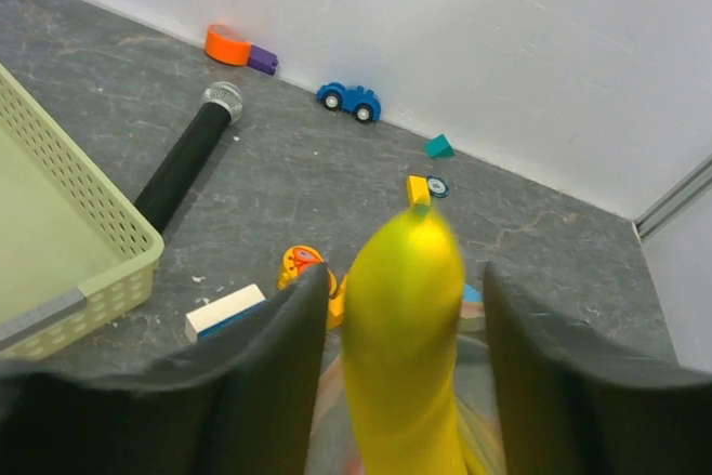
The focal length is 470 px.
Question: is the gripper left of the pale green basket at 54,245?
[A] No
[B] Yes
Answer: A

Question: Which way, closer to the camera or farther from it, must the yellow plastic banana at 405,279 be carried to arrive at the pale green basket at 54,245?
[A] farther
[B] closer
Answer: A

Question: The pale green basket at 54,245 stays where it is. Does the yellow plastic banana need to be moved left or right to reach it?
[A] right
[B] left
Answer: B

